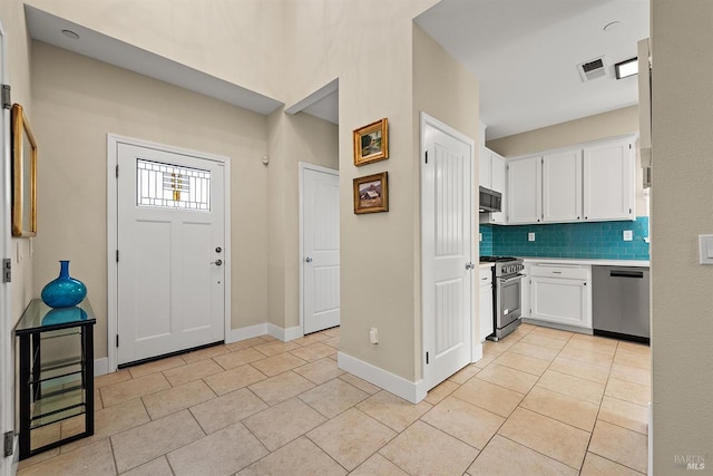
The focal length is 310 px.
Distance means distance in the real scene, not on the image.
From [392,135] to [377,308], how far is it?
137 centimetres

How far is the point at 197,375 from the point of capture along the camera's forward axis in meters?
2.69

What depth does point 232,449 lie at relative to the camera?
5.66 feet

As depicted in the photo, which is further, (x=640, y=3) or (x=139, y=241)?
(x=139, y=241)

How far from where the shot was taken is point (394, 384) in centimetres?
234

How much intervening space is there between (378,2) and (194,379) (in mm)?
3459

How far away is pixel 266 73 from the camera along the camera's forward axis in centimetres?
344

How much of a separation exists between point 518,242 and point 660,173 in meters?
3.90

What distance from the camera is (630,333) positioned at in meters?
3.46

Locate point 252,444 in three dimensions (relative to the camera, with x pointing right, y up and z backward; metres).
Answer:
(-0.60, -1.18, -1.77)

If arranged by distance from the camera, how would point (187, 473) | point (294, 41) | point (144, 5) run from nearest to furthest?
1. point (187, 473)
2. point (144, 5)
3. point (294, 41)

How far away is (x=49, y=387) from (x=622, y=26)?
17.0ft

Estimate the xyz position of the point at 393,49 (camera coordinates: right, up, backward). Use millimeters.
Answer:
(287, 1449, -2375)

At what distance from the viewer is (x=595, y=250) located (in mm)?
4191

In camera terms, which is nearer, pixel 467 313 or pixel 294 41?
pixel 467 313

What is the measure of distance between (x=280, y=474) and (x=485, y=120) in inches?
175

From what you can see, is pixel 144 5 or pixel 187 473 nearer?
pixel 187 473

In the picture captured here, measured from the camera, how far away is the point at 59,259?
2.54 m

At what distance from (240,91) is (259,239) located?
1.66 metres

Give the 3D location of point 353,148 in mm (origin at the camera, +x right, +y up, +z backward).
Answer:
(-24, 772, -2674)

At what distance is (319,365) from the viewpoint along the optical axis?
2887 mm

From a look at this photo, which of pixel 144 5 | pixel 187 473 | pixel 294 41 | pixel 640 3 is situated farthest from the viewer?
pixel 294 41

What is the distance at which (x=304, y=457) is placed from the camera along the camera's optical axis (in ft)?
5.43
